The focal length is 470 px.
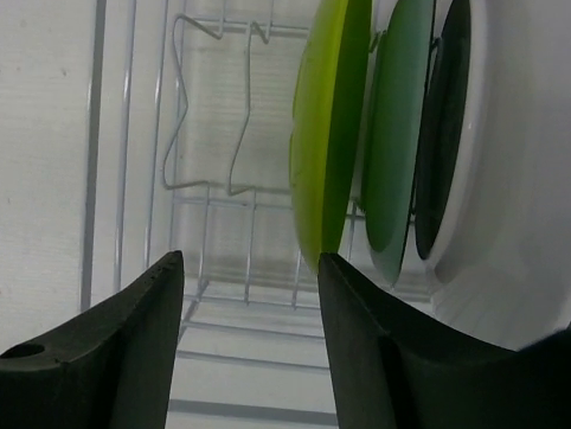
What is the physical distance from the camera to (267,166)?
29.5 cm

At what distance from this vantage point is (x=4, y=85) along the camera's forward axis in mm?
282

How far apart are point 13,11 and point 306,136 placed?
0.23m

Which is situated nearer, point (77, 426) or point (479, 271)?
point (77, 426)

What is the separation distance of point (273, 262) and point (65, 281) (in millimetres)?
139

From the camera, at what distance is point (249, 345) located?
12.39 inches

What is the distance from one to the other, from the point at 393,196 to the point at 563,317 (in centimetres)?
6.3

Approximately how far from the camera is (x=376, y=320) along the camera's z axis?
0.09m

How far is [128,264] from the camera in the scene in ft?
1.00

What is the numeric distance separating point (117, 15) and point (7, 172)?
0.12 m

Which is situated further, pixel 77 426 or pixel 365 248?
pixel 365 248

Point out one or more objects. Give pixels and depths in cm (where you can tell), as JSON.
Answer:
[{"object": "clear dish rack", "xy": [215, 107]}, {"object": "white plate", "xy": [534, 142], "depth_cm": 12.6}, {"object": "black plate", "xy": [446, 129]}, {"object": "dark green plate", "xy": [398, 129], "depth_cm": 15.6}, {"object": "lime-green plate", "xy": [331, 117], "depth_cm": 15.0}]

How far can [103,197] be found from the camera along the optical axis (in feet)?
0.97

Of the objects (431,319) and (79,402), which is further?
(431,319)

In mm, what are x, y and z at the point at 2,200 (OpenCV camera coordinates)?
(-186, -9, 294)

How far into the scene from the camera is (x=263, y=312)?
0.31m

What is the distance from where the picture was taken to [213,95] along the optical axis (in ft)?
0.94

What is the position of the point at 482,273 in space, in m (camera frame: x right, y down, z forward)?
(0.061, 0.018, 0.150)
